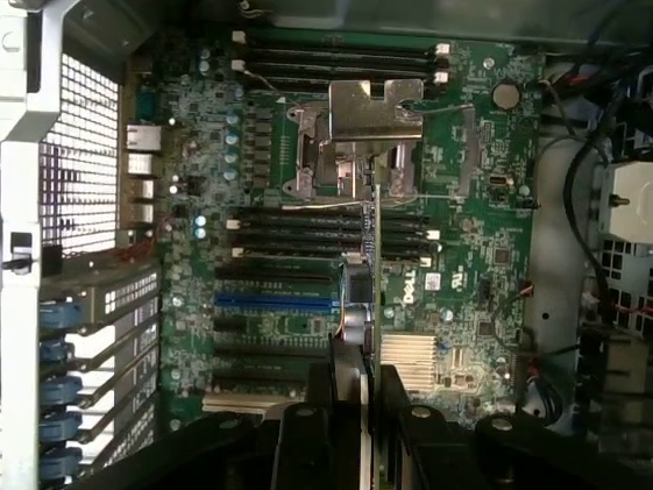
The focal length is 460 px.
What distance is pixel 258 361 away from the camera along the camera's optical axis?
359 millimetres

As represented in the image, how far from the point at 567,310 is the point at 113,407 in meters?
0.34

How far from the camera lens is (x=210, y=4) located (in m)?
0.30

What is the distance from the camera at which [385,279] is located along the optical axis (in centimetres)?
35.8

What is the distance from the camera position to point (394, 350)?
14.06 inches

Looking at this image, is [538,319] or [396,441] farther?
[538,319]

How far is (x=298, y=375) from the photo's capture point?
360 millimetres

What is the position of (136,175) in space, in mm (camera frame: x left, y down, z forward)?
(135, -50, 322)

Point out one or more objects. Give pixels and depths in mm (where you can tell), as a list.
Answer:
- finned heatsink [423,356]: 357 mm
- motherboard [470,163]: 289 mm
- gpu [374,256]

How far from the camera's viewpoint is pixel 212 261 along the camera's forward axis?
35.3cm

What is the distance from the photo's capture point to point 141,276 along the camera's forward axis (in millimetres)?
313

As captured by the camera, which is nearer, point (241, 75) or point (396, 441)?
point (396, 441)

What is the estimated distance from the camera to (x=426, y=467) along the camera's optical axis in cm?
8.2

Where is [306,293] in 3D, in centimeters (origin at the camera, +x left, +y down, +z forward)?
(1.5, 3.8, 35.5)

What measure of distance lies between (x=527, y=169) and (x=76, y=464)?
353 mm

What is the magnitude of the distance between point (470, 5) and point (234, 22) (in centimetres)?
16.6

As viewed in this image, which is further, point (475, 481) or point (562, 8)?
point (562, 8)

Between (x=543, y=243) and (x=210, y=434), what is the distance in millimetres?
336
